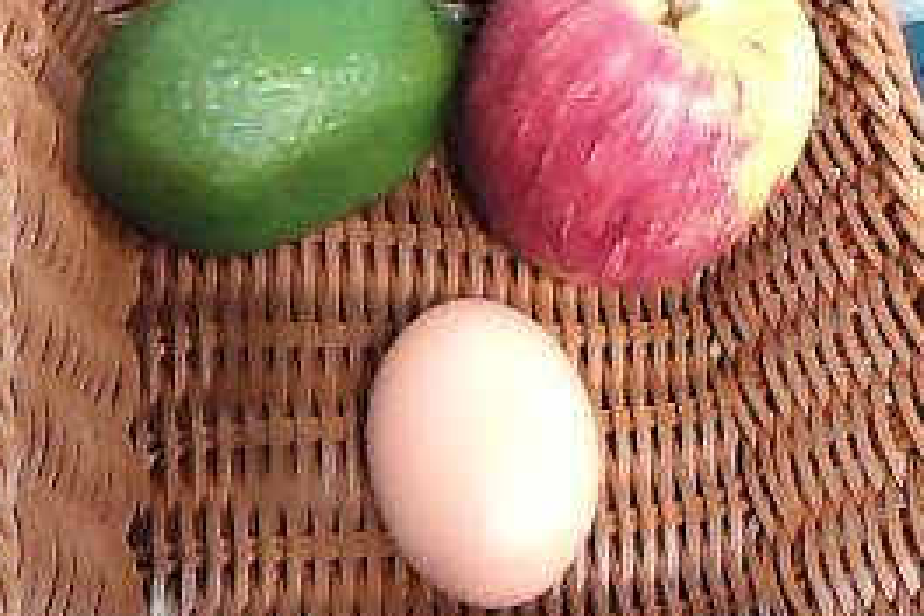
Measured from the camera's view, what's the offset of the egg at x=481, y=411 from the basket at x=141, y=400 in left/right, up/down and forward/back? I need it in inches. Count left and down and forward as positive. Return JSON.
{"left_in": -2.7, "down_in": 0.0, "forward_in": -0.7}
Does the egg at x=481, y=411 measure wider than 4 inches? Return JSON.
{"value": false}
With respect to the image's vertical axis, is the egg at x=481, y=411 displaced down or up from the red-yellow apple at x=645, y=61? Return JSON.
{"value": "down"}
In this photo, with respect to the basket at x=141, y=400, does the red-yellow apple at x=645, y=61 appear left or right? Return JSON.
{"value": "right"}
